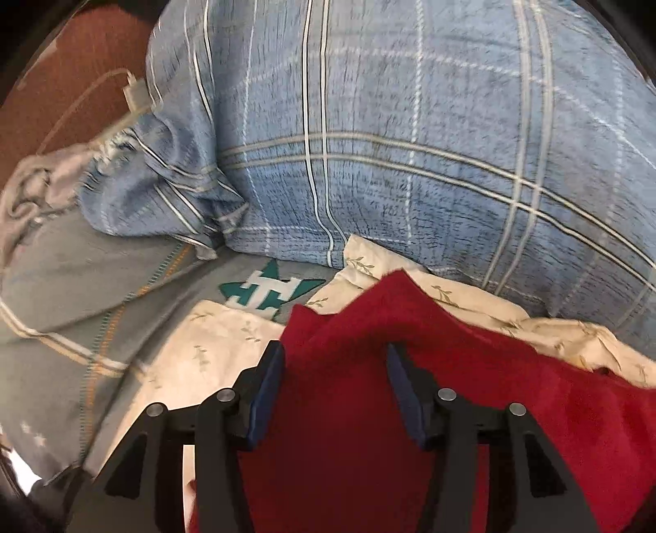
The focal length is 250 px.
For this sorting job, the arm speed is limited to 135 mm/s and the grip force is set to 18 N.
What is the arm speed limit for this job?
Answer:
The arm speed is limited to 135 mm/s.
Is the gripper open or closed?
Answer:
Open
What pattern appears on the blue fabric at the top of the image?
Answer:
A plaid of pale lines
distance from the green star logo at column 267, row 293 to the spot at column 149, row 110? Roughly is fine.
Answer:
30 cm.
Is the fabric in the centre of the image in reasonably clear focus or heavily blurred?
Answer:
Reasonably clear focus
